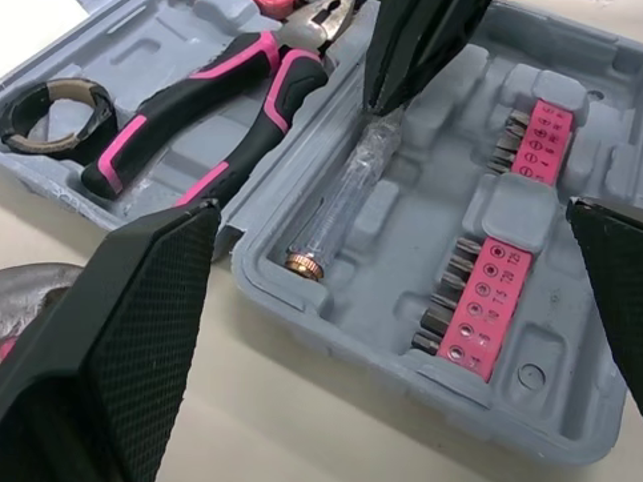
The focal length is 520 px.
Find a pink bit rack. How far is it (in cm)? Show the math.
Pixel: (497, 292)
Edge pixels: (459, 297), (511, 318)
Span in pixels = sqrt((511 - 459)^2 + (318 - 297)^2) = 56 px
True span: about 1.6 cm
Distance = focal length * true span / span in pixels = 520 * 1.6 / 56 = 14.9 cm
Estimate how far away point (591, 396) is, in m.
0.14
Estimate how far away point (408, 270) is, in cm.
17.2
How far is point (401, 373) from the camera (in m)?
0.14
